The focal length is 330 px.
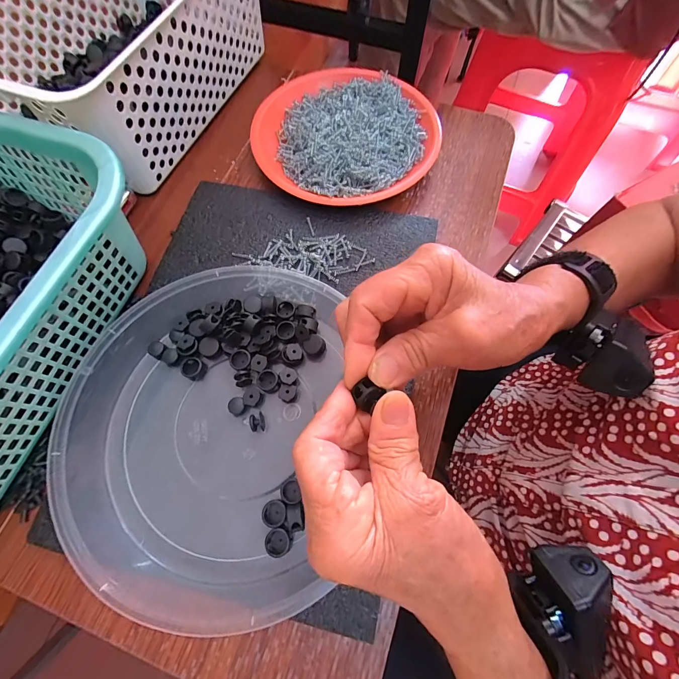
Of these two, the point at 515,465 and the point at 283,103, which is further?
the point at 283,103

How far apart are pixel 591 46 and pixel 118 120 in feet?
2.275

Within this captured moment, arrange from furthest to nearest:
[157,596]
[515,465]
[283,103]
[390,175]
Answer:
[283,103], [390,175], [515,465], [157,596]

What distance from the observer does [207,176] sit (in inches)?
14.46

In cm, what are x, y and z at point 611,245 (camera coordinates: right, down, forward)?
(19.5, -6.8, 23.9)

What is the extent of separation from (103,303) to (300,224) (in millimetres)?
184

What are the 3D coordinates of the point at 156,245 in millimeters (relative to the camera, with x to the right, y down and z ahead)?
(-181, -93, 329)

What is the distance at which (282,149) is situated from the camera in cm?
35.8

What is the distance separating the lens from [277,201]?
33.9cm

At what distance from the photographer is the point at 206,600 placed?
208 millimetres

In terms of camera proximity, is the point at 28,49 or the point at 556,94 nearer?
the point at 28,49

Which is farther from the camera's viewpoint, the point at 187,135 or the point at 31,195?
the point at 187,135

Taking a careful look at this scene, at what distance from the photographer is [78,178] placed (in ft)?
0.884

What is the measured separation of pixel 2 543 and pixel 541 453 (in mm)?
419

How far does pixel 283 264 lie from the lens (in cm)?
30.8

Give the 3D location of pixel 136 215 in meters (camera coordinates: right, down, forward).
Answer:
(-0.209, -0.128, 0.342)

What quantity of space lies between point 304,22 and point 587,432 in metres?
0.647

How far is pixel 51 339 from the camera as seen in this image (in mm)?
232

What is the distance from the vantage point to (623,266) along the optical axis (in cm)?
22.9

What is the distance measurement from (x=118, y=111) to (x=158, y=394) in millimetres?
236

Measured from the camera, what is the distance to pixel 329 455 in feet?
0.487

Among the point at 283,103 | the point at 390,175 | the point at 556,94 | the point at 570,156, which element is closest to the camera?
the point at 390,175

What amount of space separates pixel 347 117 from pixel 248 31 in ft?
0.583
